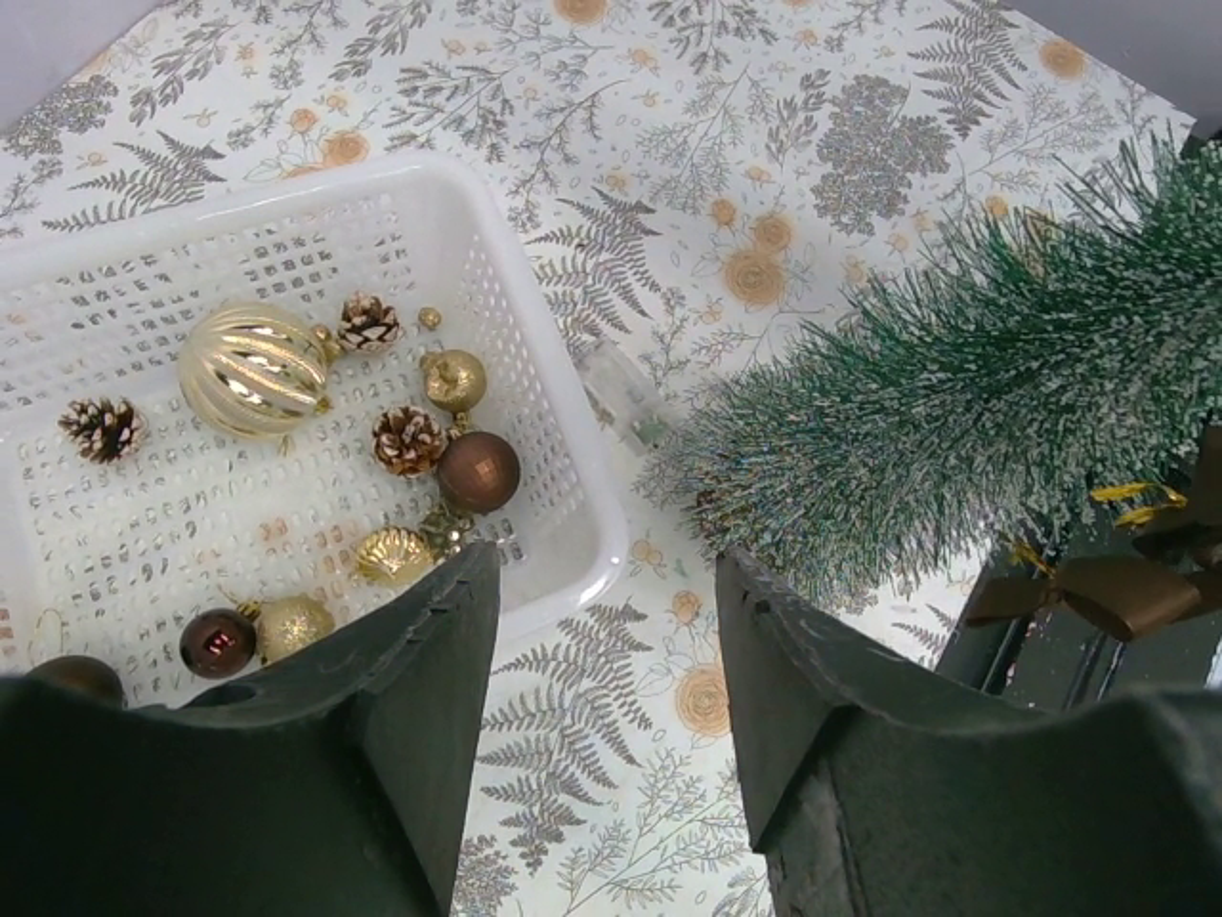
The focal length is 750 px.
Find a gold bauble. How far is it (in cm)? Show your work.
Location: (252, 362)
Edges: (250, 435), (259, 302)
Apparent size = sqrt((259 - 250)**2 + (435 - 302)**2) = 133 px
Physical size ~ 7.3 cm
Distance = focal length * physical size / apparent size = 750 * 7.3 / 133 = 41.2 cm
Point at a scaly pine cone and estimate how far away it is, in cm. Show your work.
Location: (104, 428)
Edges: (86, 402), (125, 456)
Apparent size = sqrt((125 - 86)**2 + (456 - 402)**2) = 67 px
Physical size ~ 3.5 cm
Distance = focal length * physical size / apparent size = 750 * 3.5 / 67 = 39.2 cm
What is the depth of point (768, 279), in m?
0.532
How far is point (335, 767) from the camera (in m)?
0.065
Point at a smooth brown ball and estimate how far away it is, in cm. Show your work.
Location: (478, 469)
Edges: (438, 472), (520, 472)
Apparent size = 520 - 438 = 82 px
Physical size ~ 4.6 cm
Distance = focal length * physical size / apparent size = 750 * 4.6 / 82 = 42.1 cm
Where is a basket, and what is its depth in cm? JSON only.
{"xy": [134, 545], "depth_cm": 42.6}
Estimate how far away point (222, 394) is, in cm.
38.8
